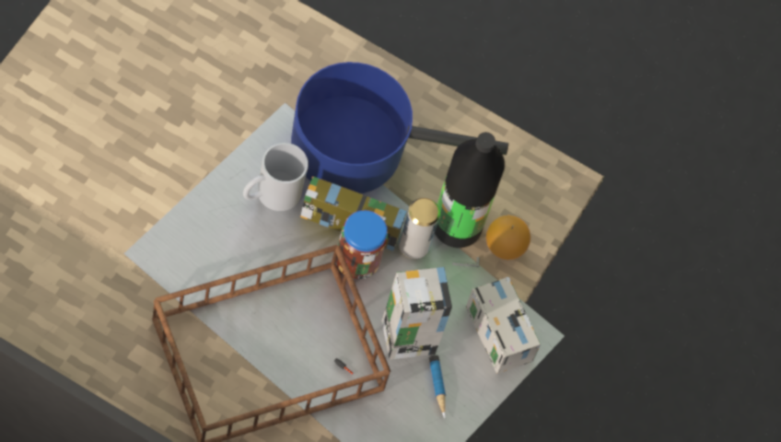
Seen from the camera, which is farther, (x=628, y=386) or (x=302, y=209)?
(x=628, y=386)

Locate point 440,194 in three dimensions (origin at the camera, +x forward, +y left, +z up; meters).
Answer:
(4.461, -0.084, 0.044)

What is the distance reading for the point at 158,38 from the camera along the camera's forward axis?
4.644 metres

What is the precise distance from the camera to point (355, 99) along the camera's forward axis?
4.634 meters

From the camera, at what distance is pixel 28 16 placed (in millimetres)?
5555

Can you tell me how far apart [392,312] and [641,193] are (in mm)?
1326

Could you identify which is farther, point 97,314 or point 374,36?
point 374,36

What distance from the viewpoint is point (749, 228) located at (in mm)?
5552

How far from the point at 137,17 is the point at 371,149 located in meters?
0.476

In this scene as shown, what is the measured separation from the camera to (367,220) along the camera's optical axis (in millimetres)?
4403

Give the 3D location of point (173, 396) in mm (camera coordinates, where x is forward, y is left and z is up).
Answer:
(4350, 355, -287)

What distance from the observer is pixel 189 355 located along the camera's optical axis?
438.5 cm

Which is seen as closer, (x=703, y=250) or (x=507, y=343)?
(x=507, y=343)

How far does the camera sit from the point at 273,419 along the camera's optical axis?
434.2 cm

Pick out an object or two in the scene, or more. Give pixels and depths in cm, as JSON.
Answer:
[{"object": "mug", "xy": [280, 178], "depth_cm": 454.8}, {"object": "marker", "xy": [438, 382], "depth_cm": 440.2}]

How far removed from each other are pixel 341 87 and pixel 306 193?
0.248 meters

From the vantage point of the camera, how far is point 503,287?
4.433 meters

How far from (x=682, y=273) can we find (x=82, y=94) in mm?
1489
